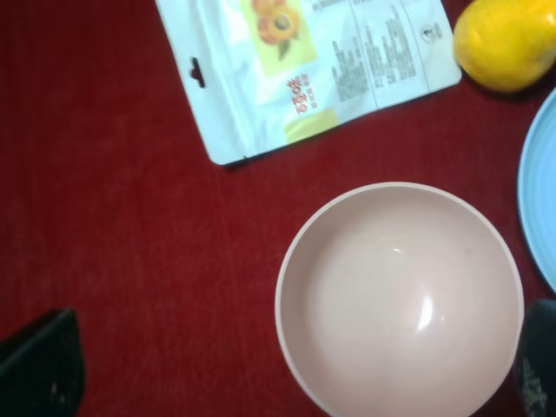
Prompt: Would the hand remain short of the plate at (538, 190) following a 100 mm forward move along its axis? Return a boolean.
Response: true

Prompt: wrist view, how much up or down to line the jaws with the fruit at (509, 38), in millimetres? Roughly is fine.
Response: 44 mm up

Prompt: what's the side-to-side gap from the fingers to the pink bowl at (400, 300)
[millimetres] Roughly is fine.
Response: 81 mm right

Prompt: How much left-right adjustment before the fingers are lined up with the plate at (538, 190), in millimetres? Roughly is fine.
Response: 185 mm right

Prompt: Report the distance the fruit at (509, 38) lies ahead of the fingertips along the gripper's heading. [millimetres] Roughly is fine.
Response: 262 mm

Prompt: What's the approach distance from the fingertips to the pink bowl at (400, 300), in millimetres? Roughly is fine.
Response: 220 mm

